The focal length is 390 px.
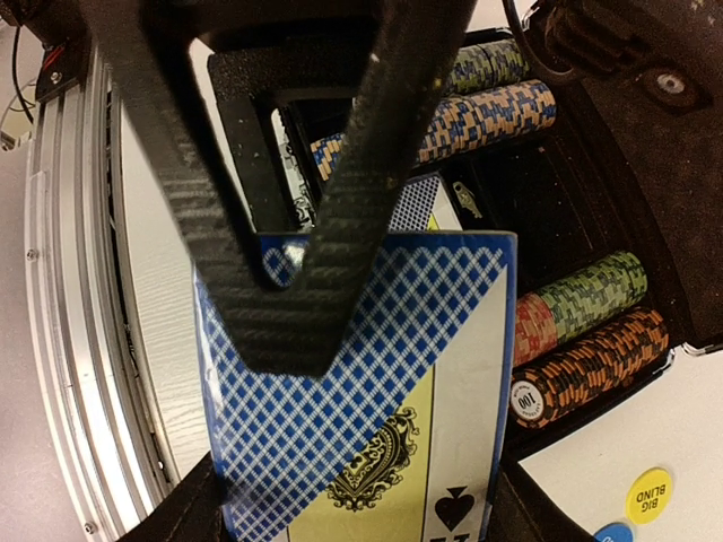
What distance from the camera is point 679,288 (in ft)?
0.697

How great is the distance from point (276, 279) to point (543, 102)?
0.845 ft

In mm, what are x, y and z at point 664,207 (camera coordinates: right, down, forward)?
(224, -46, 215)

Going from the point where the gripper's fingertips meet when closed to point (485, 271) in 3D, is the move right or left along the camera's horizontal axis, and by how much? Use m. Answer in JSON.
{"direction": "right", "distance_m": 0.025}

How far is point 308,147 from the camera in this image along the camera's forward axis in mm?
242

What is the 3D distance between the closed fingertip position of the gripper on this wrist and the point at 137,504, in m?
0.249

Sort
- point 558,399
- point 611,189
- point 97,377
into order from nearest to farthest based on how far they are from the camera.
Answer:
point 558,399, point 611,189, point 97,377

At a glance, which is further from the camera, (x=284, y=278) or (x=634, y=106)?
(x=634, y=106)

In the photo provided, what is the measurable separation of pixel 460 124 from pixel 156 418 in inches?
11.90

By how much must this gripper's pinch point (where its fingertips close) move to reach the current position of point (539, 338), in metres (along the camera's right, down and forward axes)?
(0.110, -0.013, 0.116)

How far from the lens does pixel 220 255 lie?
62 mm

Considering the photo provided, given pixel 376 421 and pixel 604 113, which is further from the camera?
pixel 604 113

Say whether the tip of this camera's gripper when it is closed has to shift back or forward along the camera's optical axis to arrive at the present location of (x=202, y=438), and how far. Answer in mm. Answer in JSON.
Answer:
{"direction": "forward", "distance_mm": 157}

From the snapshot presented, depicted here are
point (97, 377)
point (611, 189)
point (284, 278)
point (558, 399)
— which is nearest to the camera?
point (284, 278)

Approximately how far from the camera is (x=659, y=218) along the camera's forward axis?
0.723ft

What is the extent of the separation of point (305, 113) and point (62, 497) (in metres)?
0.374

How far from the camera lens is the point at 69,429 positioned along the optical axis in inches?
9.43

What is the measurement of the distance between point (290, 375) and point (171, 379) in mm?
237

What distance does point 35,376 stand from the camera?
0.249 m

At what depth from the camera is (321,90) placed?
0.084m

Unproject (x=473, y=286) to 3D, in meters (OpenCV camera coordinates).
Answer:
(0.022, 0.003, 0.070)

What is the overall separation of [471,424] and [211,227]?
0.200ft

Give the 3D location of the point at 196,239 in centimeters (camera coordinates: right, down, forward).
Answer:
(-2.6, -0.5, 6.2)

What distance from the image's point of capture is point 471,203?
26.5 cm

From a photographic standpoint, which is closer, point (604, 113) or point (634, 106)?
point (634, 106)

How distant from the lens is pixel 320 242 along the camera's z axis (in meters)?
0.061

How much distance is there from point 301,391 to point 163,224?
26.0 centimetres
